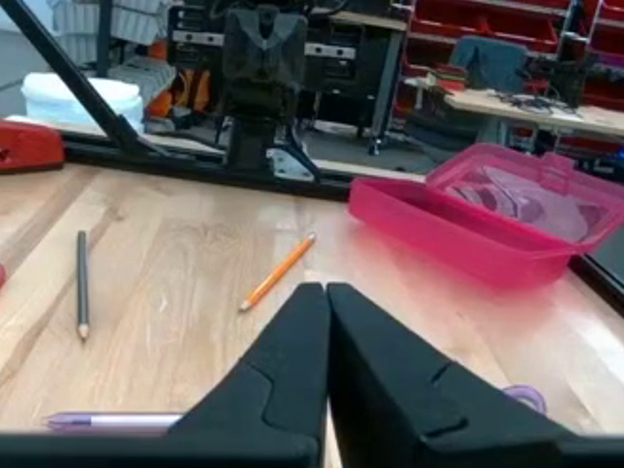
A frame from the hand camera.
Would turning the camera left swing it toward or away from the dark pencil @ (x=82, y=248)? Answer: toward
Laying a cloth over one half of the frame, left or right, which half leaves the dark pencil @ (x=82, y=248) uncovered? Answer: right
